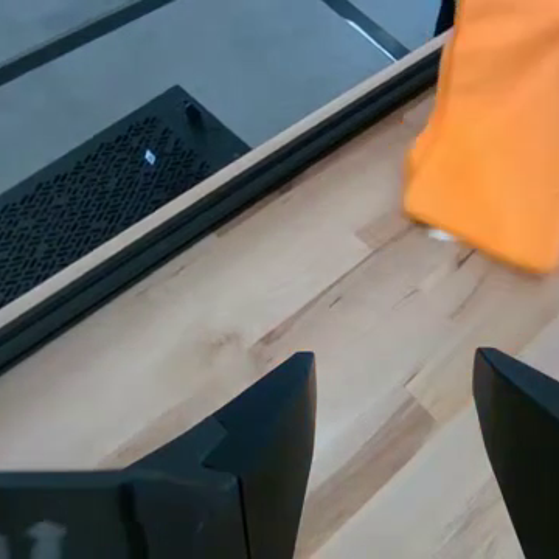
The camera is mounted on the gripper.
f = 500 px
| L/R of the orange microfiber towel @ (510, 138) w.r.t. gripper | Right. |
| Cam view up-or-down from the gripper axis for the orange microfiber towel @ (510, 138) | Up. |
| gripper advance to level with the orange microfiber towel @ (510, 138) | 31 cm. |
